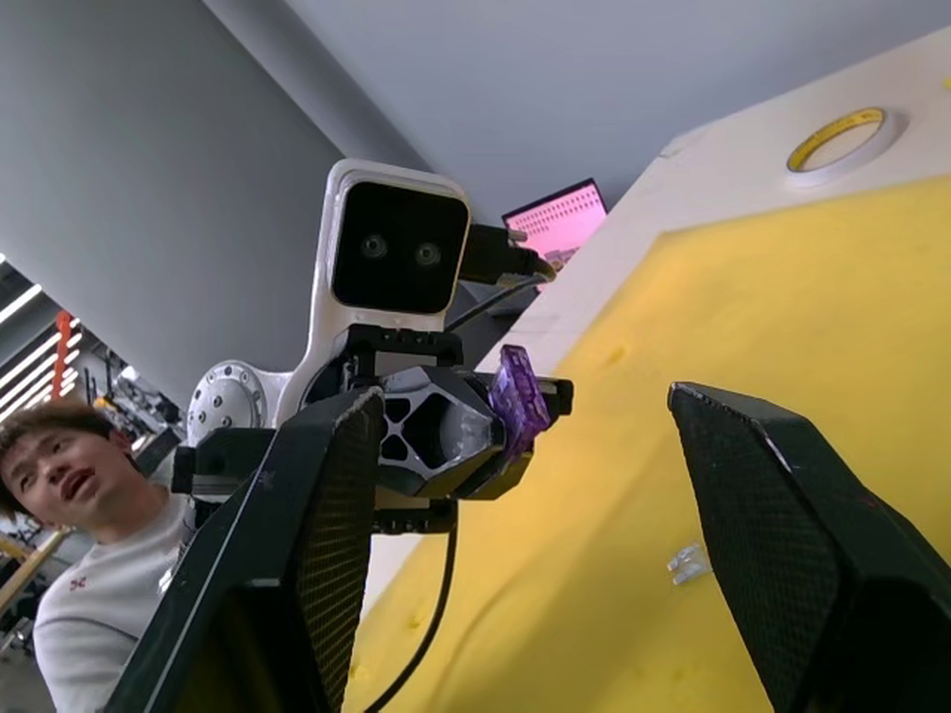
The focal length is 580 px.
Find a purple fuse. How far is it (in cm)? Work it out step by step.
Pixel: (516, 400)
Opposite edges: (501, 353), (531, 444)
Span in the image = sqrt((531 - 501)**2 + (444 - 353)**2) = 96 px
Real span ~ 1.9 cm
Distance from the camera = focal length * real span / span in the image = 580 * 1.9 / 96 = 11.5 cm
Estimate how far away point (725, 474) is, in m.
0.08
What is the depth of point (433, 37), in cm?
90.5
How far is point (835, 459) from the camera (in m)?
0.07
